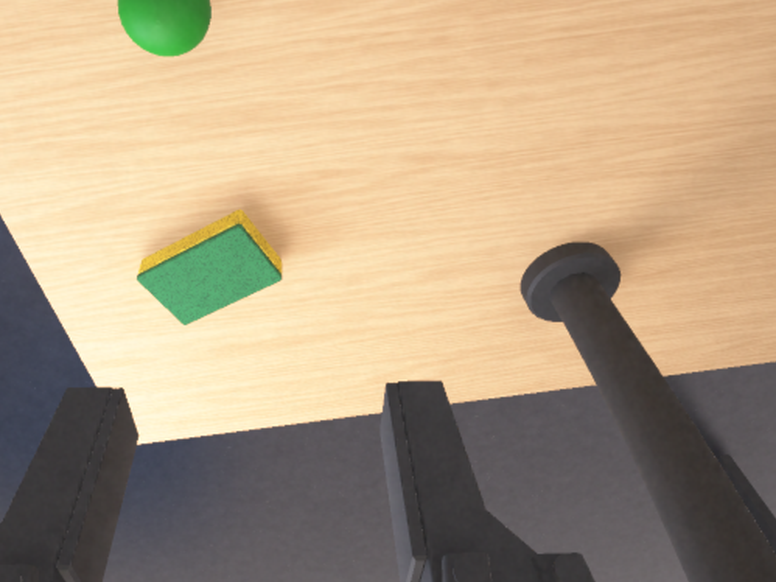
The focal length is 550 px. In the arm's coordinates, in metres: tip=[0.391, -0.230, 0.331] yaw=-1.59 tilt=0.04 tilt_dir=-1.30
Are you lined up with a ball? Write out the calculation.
Ball: at (164, 8)
Going straight down, the gripper lands at: (265, 4)
Offset right in the image ~ -0.057 m
Offset up in the image ~ 0.012 m
Image right, in the arm's axes = (cos(yaw), sin(yaw)) = (cos(-1.59), sin(-1.59)) = (-0.019, -1.000)
Image up, in the arm's axes = (-sin(yaw), cos(yaw)) = (1.000, -0.019)
Move = offset right * image right + offset up * image up = -0.057 * (-0.019, -1.000) + 0.012 * (1.000, -0.019) = (0.013, 0.057) m
Goal = tip + move = (0.391, -0.230) + (0.013, 0.057) = (0.404, -0.173) m
Length of the move = sqrt(0.013**2 + 0.057**2) = 0.058 m
Lined up (within 0.02 m)? 0.058 >= 0.02, so no
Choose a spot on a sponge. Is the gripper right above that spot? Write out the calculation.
Sponge: at (210, 268)
Going straight down, the gripper lands at: (265, 4)
Offset right in the image ~ -0.056 m
Offset up in the image ~ -0.209 m
Image right, in the arm's axes = (cos(yaw), sin(yaw)) = (cos(-1.59), sin(-1.59)) = (-0.019, -1.000)
Image up, in the arm's axes = (-sin(yaw), cos(yaw)) = (1.000, -0.019)
Move = offset right * image right + offset up * image up = -0.056 * (-0.019, -1.000) + (-0.209) * (1.000, -0.019) = (-0.208, 0.060) m
Goal = tip + move = (0.391, -0.230) + (-0.208, 0.060) = (0.183, -0.170) m
Length of the move = sqrt((-0.208)**2 + 0.060**2) = 0.216 m
Lined up (within 0.02 m)? 0.216 >= 0.02, so no
